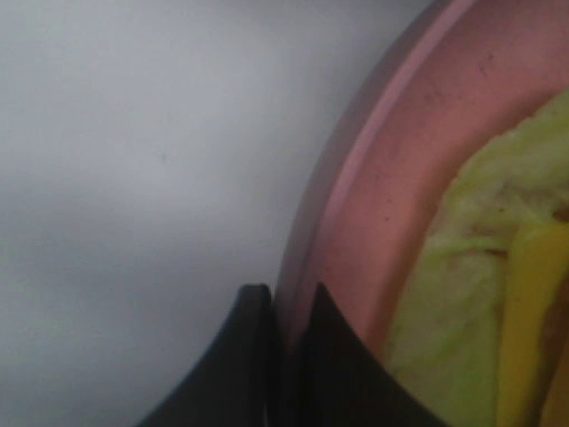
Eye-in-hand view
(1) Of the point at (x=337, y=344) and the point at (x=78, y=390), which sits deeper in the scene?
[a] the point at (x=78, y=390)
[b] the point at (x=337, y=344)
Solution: a
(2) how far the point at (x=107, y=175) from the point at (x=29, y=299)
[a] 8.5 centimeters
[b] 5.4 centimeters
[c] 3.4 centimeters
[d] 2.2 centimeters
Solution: b
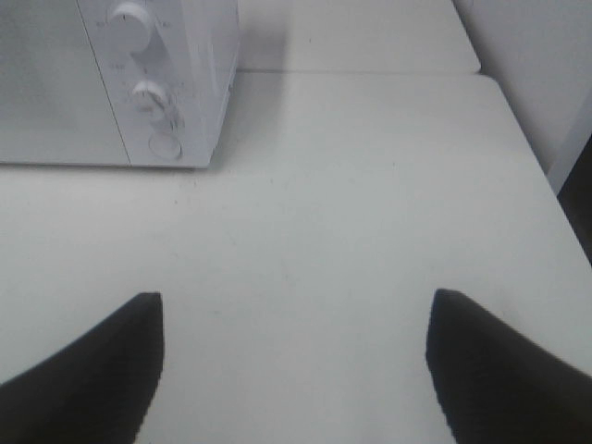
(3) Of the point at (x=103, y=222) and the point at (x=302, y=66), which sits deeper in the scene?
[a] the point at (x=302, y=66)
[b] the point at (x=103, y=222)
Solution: a
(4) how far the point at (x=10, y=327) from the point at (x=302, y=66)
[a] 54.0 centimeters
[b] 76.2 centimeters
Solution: a
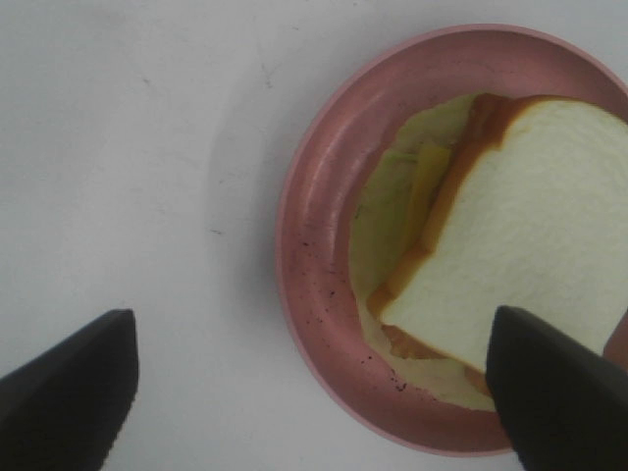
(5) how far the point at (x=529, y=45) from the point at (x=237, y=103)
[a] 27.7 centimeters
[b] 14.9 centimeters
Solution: b
